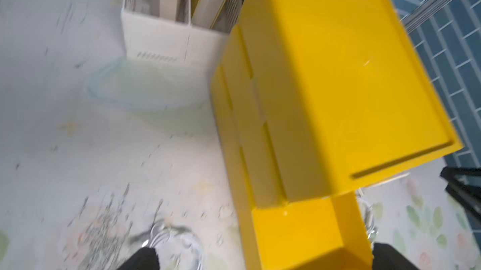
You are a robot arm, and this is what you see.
**Question:** Must the jaws be moved left so they line up with the pulled-out yellow plastic drawer at (305, 245)? Reply YES or NO.
**Answer:** NO.

**Question:** What is the forward (approach-axis) distance from the jaw tips to the pulled-out yellow plastic drawer at (305, 245), in centimetres?
**Answer:** Looks like 18.0 centimeters.

